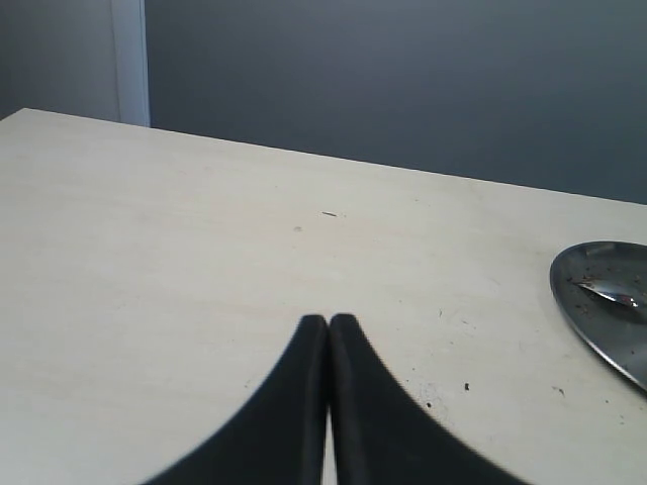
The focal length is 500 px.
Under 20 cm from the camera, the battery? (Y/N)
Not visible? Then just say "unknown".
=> unknown
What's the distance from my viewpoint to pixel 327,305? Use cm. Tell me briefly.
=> Maybe 43.4 cm.
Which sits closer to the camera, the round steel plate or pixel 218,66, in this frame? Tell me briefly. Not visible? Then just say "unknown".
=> That's the round steel plate.
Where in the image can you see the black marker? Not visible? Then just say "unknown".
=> unknown
